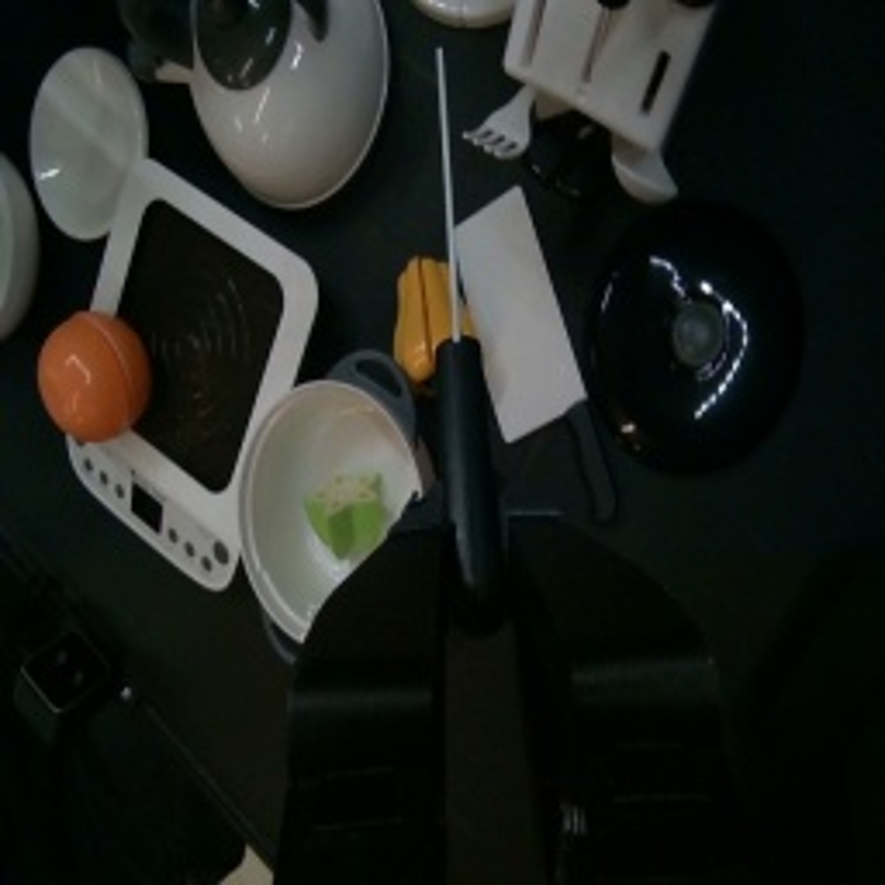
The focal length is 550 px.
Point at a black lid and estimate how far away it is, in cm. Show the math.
Position in the image: (696, 340)
Edge pixels: (589, 335), (800, 335)
Size in pixels = 800 - 589 = 211 px
Real size: about 10.6 cm
Depth = focal length * real size / size in pixels = 550 * 10.6 / 211 = 27.6 cm
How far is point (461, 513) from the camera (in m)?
0.11
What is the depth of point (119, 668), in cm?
41.5
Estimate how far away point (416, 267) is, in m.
0.31
